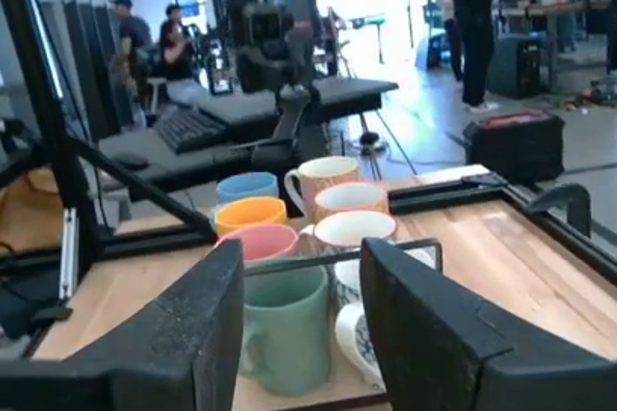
Depth-wise, along the approach, the mugs at pixel (288, 313) lies in front of the fingers by 23.6 cm.
The vertical component of the mugs at pixel (288, 313)'s offset from the gripper axis, in the wrist image, is 19.1 cm down.
